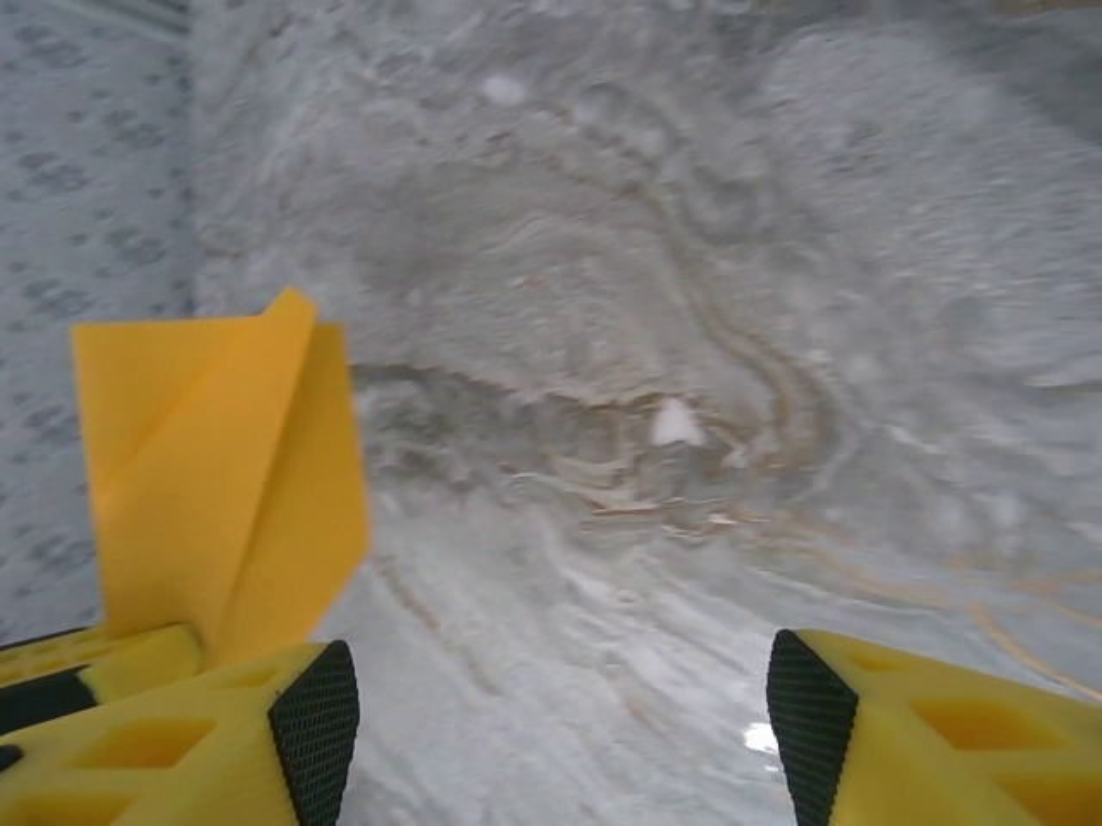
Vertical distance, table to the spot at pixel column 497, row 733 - 0.0cm.
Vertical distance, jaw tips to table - 13.7cm.
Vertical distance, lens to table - 20.3cm.
